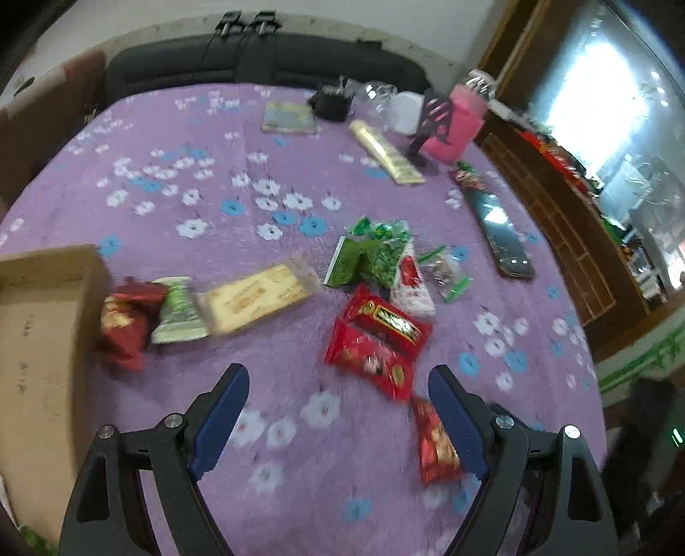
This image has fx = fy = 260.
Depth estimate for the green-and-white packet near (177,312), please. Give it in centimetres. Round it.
14 cm.
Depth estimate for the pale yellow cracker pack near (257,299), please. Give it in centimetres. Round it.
17 cm.
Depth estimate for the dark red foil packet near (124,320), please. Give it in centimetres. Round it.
12 cm.
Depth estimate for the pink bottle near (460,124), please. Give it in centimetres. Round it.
32 cm.
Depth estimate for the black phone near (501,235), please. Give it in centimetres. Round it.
30 cm.
